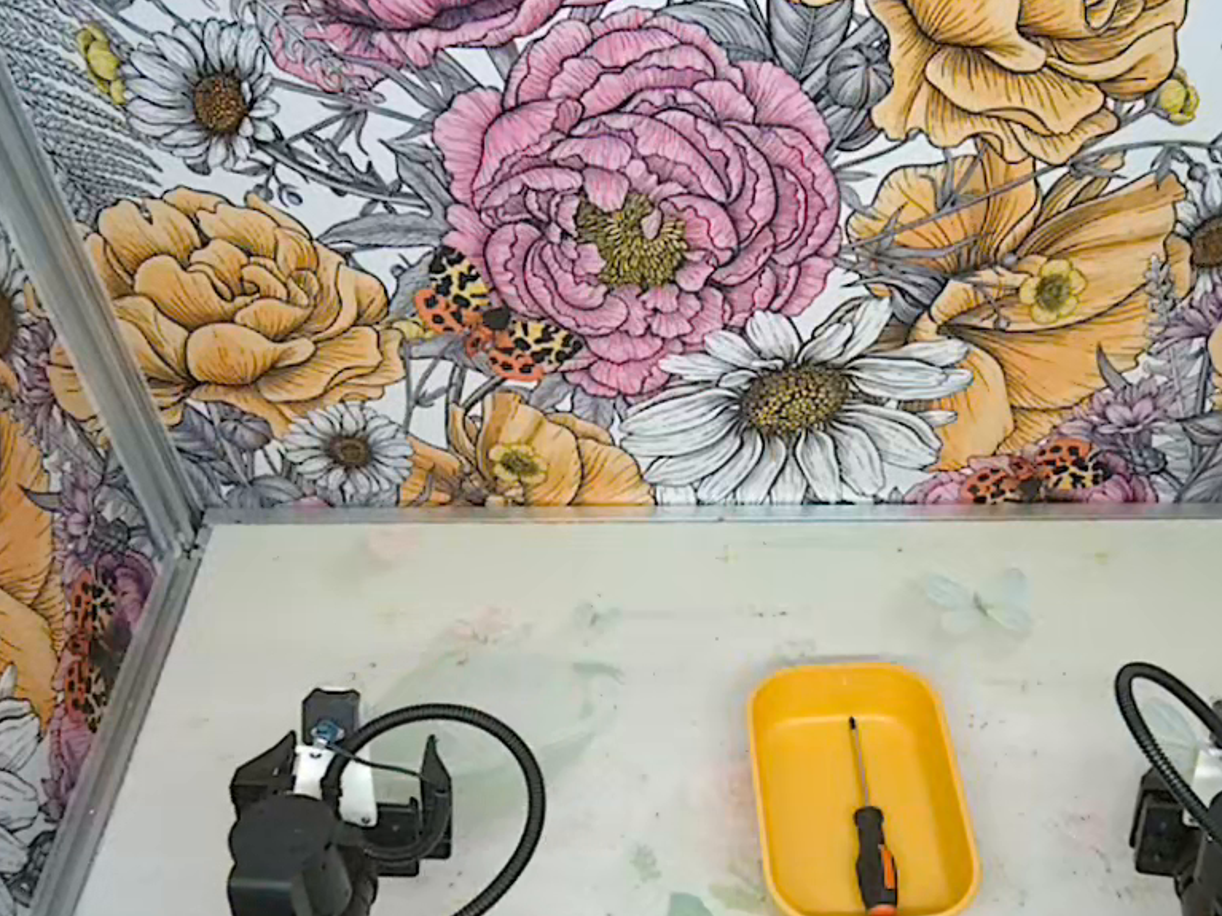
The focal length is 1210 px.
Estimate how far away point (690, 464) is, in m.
1.233
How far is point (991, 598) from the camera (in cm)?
117.8
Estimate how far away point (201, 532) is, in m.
1.253
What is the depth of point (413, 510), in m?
1.290
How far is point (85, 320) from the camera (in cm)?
106.4
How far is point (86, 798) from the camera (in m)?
1.084
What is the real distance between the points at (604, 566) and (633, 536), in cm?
4.4
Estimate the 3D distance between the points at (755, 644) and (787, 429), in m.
0.225
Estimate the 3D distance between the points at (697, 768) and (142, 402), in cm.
63.7
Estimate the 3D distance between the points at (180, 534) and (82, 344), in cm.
24.2
